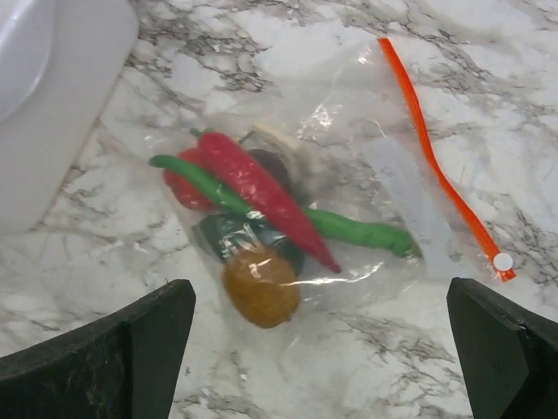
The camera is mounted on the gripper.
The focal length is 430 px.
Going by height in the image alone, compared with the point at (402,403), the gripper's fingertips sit higher.
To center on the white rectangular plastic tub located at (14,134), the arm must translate left.
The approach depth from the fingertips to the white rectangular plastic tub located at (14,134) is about 205 millimetres.
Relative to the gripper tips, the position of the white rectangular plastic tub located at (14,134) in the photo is higher.
